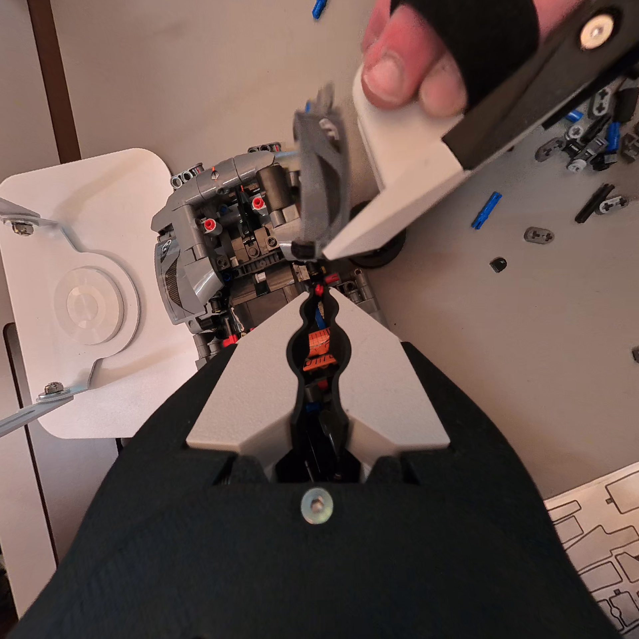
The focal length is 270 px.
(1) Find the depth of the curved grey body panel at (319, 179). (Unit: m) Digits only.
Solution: 0.114
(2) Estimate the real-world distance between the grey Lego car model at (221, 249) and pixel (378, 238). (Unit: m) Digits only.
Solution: 0.098
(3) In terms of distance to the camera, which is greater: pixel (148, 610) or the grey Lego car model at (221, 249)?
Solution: grey Lego car model at (221, 249)
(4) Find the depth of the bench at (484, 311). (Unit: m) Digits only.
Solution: 0.181
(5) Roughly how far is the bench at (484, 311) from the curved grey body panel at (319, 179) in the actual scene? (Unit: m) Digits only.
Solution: 0.140
